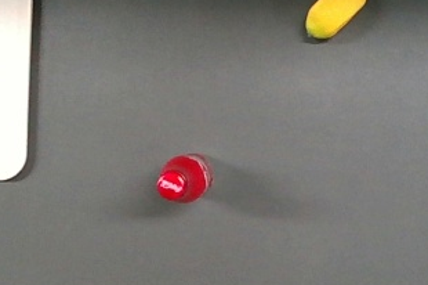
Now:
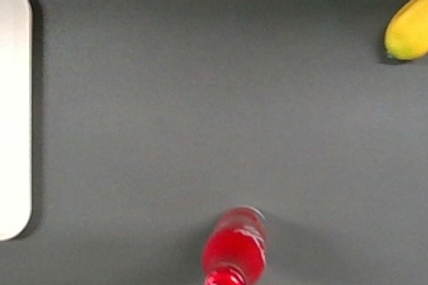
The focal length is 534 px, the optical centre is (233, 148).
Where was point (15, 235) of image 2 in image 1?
[12, 177]
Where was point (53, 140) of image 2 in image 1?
[45, 101]
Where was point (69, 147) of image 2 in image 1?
[58, 106]
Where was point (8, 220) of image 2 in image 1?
[6, 165]
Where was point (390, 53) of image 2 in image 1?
[309, 33]
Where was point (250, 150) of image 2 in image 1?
[202, 109]
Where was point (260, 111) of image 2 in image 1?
[210, 78]
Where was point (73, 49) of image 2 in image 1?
[64, 29]
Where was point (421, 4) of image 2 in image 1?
out of view
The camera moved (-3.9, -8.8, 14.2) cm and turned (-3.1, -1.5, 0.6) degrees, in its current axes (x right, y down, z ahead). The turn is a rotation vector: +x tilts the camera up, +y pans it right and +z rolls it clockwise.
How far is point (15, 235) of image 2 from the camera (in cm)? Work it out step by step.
Same point in image 1: (12, 177)
Lens distortion: small
Corrected for the turn = (12, 177) rotated by (3.1, 1.5, -0.6) degrees = (29, 150)
Disparity in y = 150 - 235 = -85 px
Pixels from centre = 150 - 148 = 2 px
Depth = (focal length * move down - pixels from centre * move ahead) / disparity = (534 * (-8.8) - 2 * 14.2) / (-85) = (-4699.2 - 28.4) / (-85) = -4727.6 / (-85) = 55.6 cm
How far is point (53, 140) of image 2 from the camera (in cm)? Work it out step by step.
Same point in image 1: (45, 101)
Lens distortion: small
Corrected for the turn = (45, 101) rotated by (3.1, 1.5, -0.6) degrees = (59, 74)
Disparity in y = 74 - 140 = -66 px
Pixels from centre = 74 - 148 = -74 px
Depth = (focal length * move down - pixels from centre * move ahead) / disparity = (534 * (-8.8) - (-74) * 14.2) / (-66) = (-4699.2 - (-1050.8)) / (-66) = -3648.4 / (-66) = 55.3 cm
